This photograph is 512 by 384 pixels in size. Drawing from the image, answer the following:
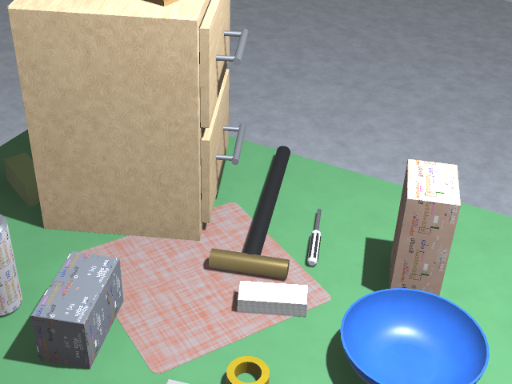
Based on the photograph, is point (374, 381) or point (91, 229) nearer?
point (374, 381)

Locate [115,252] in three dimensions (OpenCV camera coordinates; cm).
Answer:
(-20.3, 8.7, 104.7)

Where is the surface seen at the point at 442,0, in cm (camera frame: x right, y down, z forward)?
(108.7, -111.5, 422.0)

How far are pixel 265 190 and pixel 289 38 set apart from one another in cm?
263.8

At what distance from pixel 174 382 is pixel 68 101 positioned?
39.9 centimetres

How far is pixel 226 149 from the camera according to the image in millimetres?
1258

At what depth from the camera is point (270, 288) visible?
96.1 cm

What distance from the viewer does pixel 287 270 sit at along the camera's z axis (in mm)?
1007

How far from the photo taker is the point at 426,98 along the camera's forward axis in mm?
3166

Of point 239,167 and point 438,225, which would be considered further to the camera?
point 239,167

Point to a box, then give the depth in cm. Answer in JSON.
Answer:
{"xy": [425, 226], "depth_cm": 90.8}

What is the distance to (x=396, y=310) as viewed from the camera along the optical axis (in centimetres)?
93.2

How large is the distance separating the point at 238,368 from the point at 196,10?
1.459 ft

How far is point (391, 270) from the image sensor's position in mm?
1001

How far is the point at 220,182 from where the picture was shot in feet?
3.963

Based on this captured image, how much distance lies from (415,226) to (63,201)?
503 millimetres

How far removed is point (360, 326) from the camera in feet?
2.984

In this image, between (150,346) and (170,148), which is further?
(170,148)
